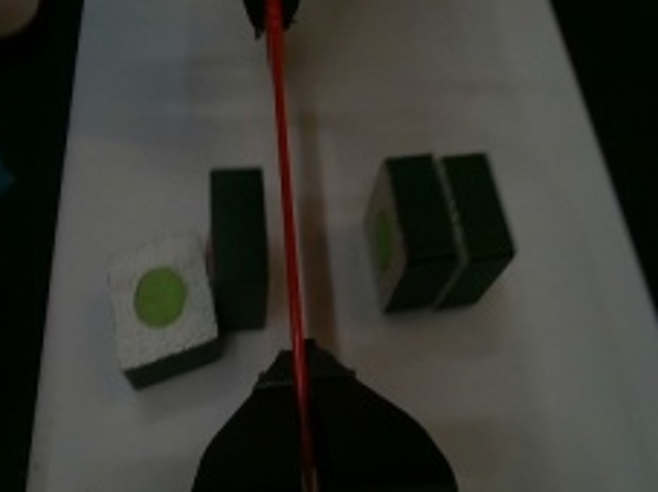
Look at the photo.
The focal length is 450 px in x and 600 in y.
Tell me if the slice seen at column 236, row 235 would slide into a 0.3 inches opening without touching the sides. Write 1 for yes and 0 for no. 0
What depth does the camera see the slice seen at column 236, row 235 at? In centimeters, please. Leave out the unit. 15.4
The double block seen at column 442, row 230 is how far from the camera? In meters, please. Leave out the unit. 0.161
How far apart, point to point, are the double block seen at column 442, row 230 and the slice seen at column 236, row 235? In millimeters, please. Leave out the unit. 74
